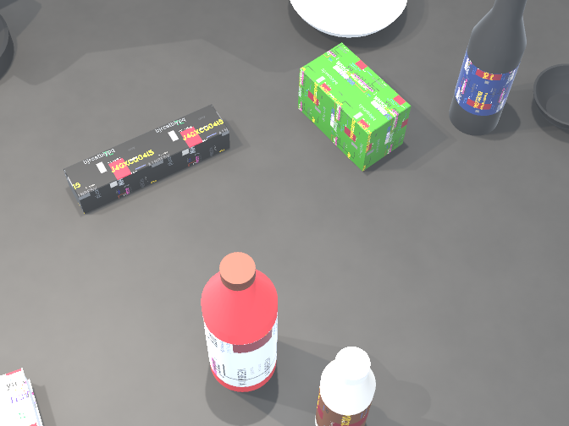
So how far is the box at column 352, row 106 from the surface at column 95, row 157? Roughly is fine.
29 centimetres
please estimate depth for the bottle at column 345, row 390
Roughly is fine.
77 centimetres
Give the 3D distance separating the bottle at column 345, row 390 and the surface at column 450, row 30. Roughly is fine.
57 centimetres
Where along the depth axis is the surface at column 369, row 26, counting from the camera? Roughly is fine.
116 centimetres
